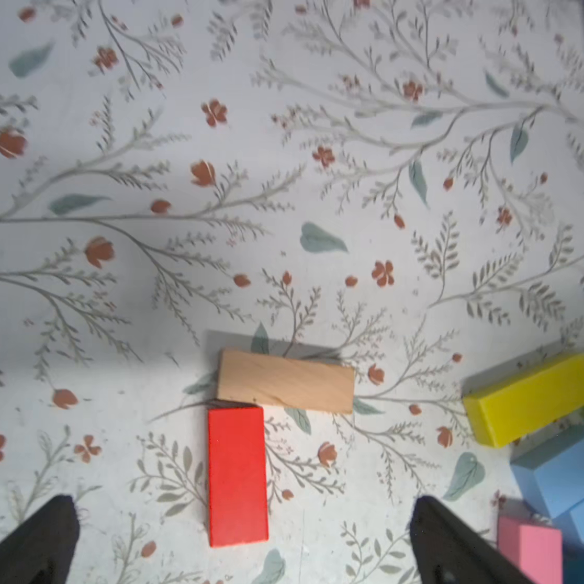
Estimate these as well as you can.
- Is the tan block at (285, 388) on the gripper's right or left side?
- Right
- From the tips of the fingers, how far forward along the approach axis is the red block at (237, 475)?
- ~59 mm
- From the fingertips, how far forward (along the gripper axis) is the tan block at (285, 388)?
- ~87 mm
- Find the left/right offset of the red block at (237, 475) relative to the tips of the gripper.
- 2 mm to the left
